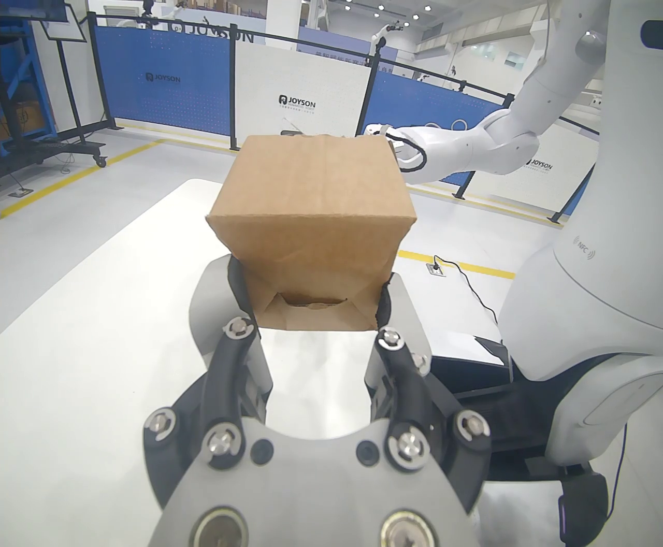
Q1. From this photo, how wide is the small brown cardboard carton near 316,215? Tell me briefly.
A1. The width across the small brown cardboard carton near 316,215 works out to 71 millimeters.

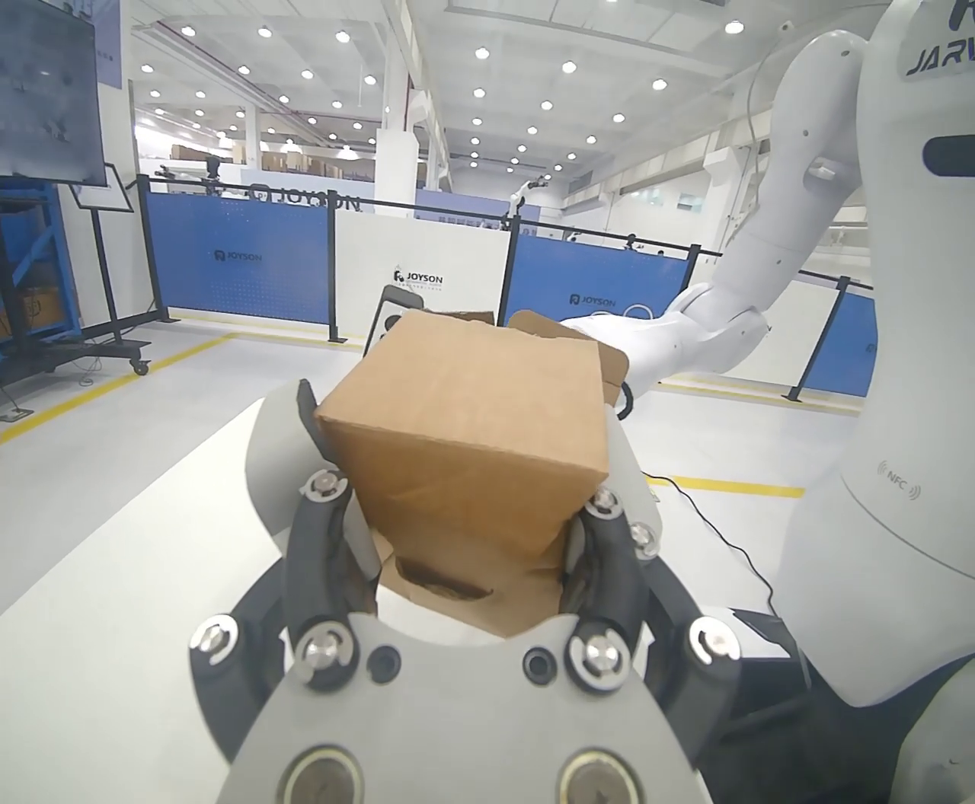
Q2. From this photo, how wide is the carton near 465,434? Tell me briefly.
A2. The width across the carton near 465,434 works out to 72 millimeters.

